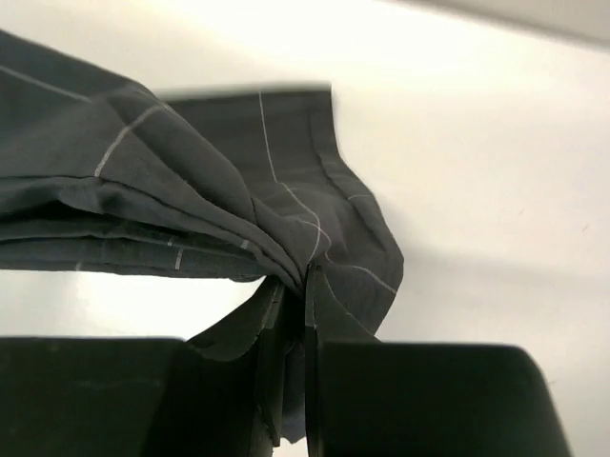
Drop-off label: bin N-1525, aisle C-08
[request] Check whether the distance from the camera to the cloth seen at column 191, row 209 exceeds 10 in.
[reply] no
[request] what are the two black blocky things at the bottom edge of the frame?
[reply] the gripper's jaws
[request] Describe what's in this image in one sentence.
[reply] A gripper's two dark jaws are pinching a bunched-up dark grey fabric with thin pale lines, above a plain white surface.
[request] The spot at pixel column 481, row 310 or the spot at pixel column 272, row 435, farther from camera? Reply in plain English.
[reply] It would be the spot at pixel column 481, row 310.
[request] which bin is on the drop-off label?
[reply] N-1525
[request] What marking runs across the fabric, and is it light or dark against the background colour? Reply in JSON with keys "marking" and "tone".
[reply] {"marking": "thin lines", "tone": "light"}
